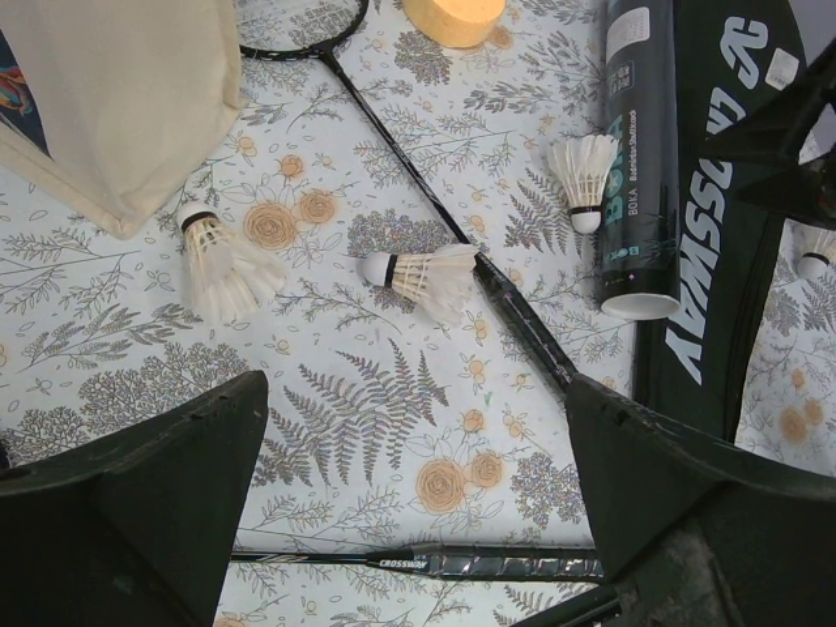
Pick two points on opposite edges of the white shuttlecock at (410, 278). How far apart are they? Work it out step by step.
Physical span ≈ 8.9 cm
Endpoints: (361, 273), (473, 286)
Span in the image = sqrt((473 - 361)^2 + (286 - 273)^2) = 113 px
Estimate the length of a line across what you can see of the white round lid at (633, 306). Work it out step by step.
Physical span ≈ 6.6 cm
Endpoints: (603, 309), (679, 303)
Span in the image = sqrt((679 - 603)^2 + (309 - 303)^2) = 76 px
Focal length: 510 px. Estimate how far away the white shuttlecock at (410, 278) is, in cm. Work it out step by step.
Distance = focal length * physical span / span in the image = 510 * 8.9 / 113 = 40.2 cm
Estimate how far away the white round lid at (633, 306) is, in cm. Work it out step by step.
Distance = focal length * physical span / span in the image = 510 * 6.6 / 76 = 44.3 cm
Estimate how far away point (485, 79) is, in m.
0.500
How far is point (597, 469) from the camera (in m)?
0.122
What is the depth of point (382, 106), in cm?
45.1
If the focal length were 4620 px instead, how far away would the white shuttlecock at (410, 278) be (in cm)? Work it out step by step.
Distance = focal length * physical span / span in the image = 4620 * 8.9 / 113 = 363.9 cm
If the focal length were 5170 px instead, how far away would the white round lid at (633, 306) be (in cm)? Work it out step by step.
Distance = focal length * physical span / span in the image = 5170 * 6.6 / 76 = 449.0 cm
